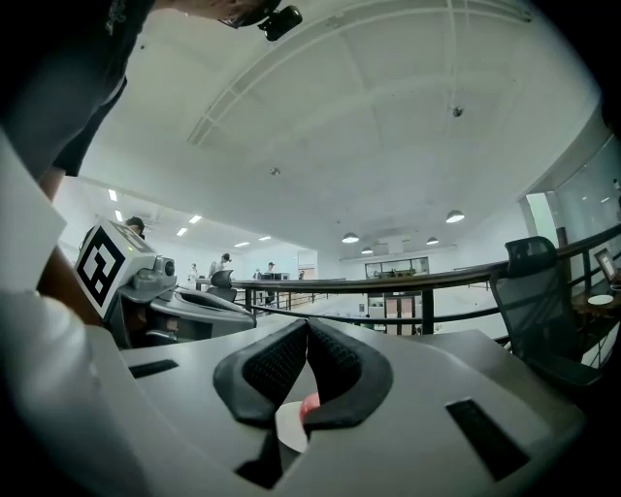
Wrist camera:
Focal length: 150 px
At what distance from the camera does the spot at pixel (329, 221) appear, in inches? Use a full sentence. From the lens, the spot at pixel (329, 221) is about 200.9 inches away.
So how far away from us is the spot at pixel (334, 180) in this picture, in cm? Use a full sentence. Relative to the camera, the spot at pixel (334, 180) sits at a depth of 341.9 centimetres.
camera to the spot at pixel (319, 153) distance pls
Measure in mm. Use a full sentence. Seen from the camera, the spot at pixel (319, 153) lies at a depth of 2736 millimetres.
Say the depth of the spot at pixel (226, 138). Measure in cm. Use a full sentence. The camera is separated from the spot at pixel (226, 138) by 211.8 centimetres.
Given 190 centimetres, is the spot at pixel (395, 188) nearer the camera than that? no
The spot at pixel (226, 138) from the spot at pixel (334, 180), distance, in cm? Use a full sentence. The segment joining the spot at pixel (226, 138) and the spot at pixel (334, 180) has a length of 251.5 centimetres.
